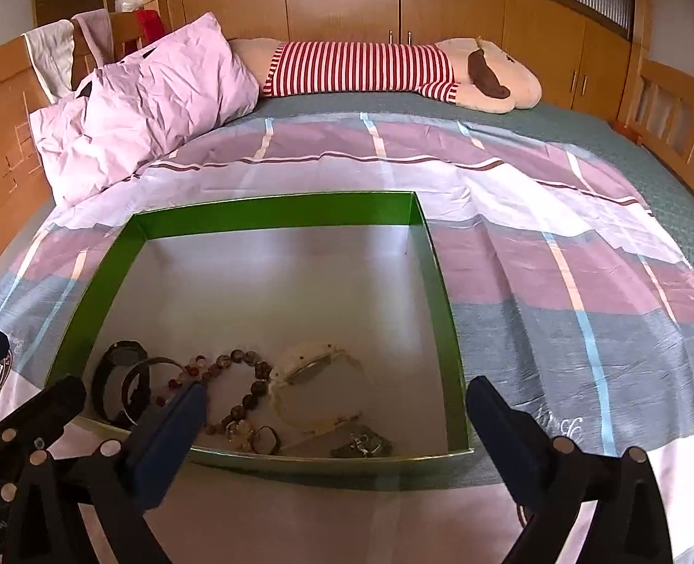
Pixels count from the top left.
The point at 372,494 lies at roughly 0.16 m from the camera.
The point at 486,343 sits 0.23 m from the camera.
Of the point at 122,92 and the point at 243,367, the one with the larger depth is the point at 122,92.
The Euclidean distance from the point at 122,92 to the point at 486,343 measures 0.72 m.
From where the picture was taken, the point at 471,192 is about 0.38 m away.
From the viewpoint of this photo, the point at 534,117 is 0.71 m away.
